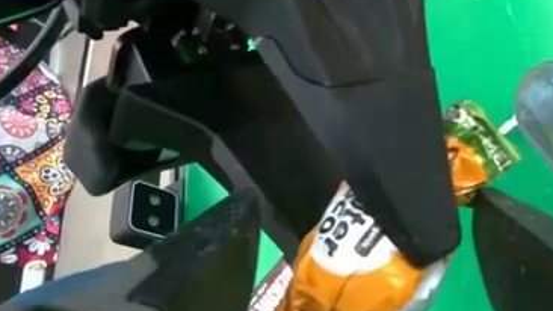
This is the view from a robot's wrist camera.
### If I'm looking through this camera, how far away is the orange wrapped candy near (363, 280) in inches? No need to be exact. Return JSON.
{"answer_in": 3}

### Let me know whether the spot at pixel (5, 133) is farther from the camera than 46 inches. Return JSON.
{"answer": true}

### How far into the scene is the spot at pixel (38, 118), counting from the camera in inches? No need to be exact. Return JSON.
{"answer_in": 96}

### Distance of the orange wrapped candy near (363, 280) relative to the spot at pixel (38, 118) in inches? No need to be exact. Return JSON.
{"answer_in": 103}

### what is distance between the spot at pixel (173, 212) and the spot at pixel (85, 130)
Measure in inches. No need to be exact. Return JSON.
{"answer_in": 10}

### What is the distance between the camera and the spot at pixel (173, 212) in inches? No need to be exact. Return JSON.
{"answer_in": 16}

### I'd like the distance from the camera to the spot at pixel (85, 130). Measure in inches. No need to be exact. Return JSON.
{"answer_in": 6}

